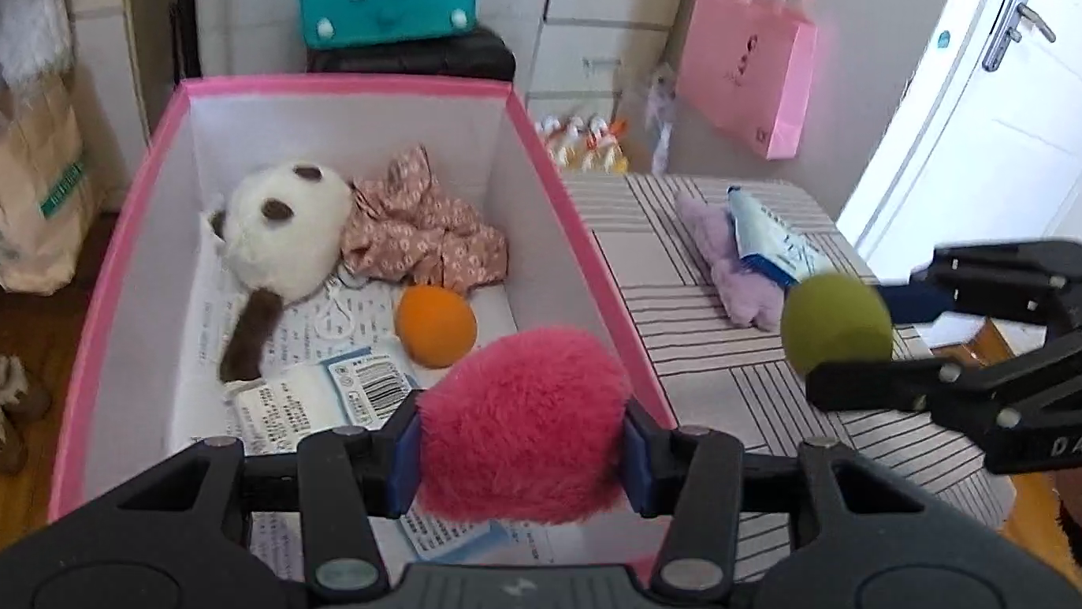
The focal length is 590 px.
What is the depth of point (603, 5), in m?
1.21
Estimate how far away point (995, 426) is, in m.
0.12
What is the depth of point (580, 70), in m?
1.31
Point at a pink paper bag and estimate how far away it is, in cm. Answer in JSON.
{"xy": [746, 70], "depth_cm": 99.6}
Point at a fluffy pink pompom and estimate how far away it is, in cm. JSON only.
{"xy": [522, 427], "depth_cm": 13.2}
